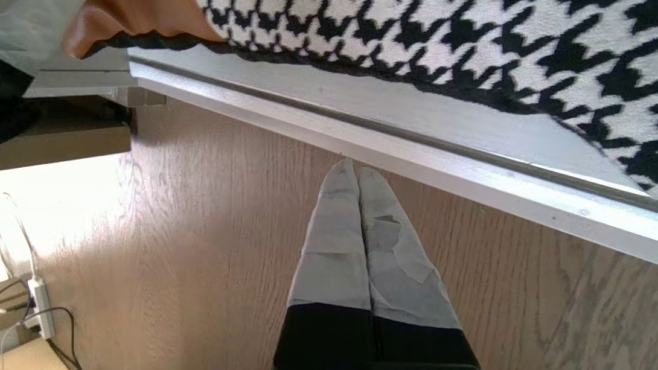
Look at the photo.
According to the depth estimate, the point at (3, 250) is 146 cm from the camera.
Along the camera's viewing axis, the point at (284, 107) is 33 cm out.
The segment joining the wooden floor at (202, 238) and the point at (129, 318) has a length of 42 cm.
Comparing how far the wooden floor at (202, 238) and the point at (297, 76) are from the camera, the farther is the wooden floor at (202, 238).
